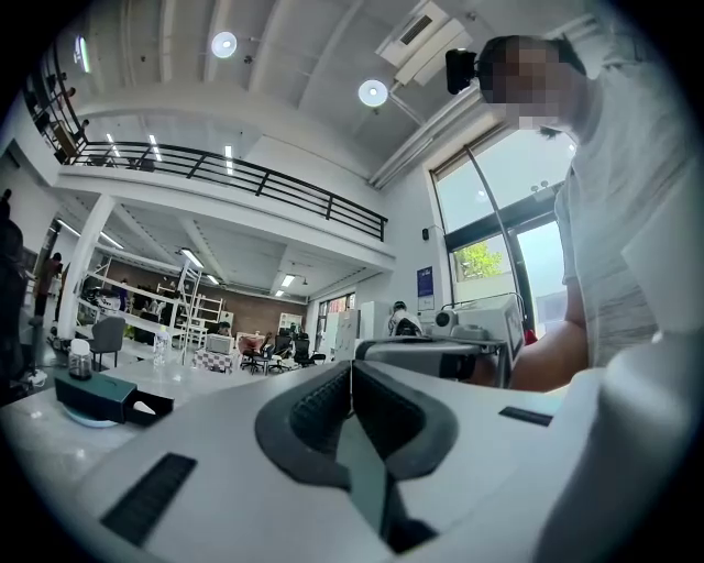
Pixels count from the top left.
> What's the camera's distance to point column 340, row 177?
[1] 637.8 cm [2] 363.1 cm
[2]
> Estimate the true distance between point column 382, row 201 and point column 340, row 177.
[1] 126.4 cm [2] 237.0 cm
[1]
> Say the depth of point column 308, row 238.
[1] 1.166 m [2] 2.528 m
[2]
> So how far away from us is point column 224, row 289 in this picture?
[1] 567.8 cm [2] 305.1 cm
[1]
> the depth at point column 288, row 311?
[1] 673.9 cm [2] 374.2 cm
[1]
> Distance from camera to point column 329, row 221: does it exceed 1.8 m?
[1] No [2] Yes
[2]
